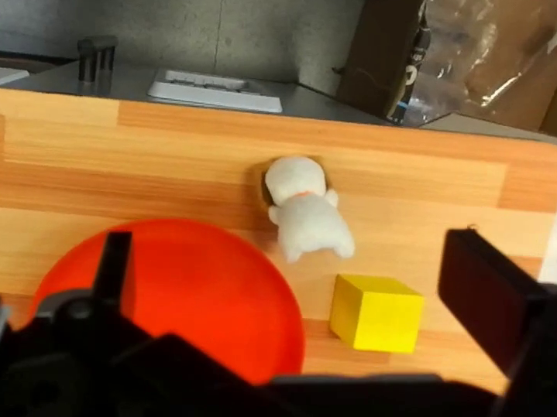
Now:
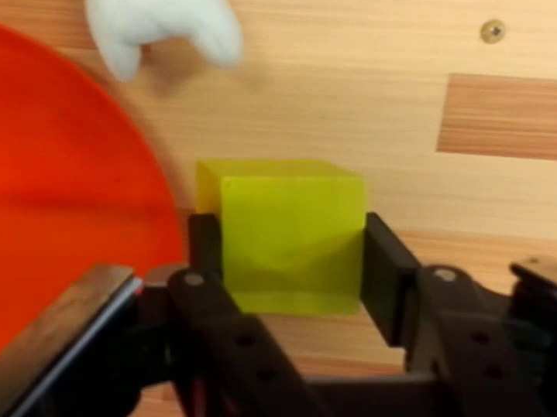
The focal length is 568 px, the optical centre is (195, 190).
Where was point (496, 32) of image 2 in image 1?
[474, 229]
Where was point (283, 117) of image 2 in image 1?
[357, 269]
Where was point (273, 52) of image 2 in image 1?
[354, 235]
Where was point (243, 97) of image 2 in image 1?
[336, 258]
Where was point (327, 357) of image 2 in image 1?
hidden
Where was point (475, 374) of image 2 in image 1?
on the gripper
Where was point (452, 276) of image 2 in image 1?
on the gripper
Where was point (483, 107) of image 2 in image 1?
hidden
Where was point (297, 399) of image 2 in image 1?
on the gripper
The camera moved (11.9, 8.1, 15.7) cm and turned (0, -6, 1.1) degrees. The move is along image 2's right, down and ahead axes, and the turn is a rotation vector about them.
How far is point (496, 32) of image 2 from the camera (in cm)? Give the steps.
Same point in image 1: (474, 229)
Lens distortion: small
With the camera's turn undone = (474, 229) rotated by (0, 6, -1.1) degrees = (553, 225)
Shift in y = 225 − 32 = 193 px
Pixels from centre = 225 − 190 = 35 px
Depth = (focal length × move down − pixels from centre × move ahead) ÷ shift = (568 × 8.1 − 35 × 15.7) ÷ 193 = (4600.8 − 549.5) ÷ 193 = 4051.3 ÷ 193 = 21.0 cm
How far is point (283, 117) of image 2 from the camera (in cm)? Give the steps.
Same point in image 1: (357, 269)
Lens distortion: small
With the camera's turn undone = (357, 269) rotated by (0, 6, -1.1) degrees = (425, 268)
Shift in y = 268 − 117 = 151 px
Pixels from centre = 268 − 190 = 78 px
Depth = (focal length × move down − pixels from centre × move ahead) ÷ shift = (568 × 8.1 − 78 × 15.7) ÷ 151 = (4600.8 − 1224.6) ÷ 151 = 3376.2 ÷ 151 = 22.4 cm
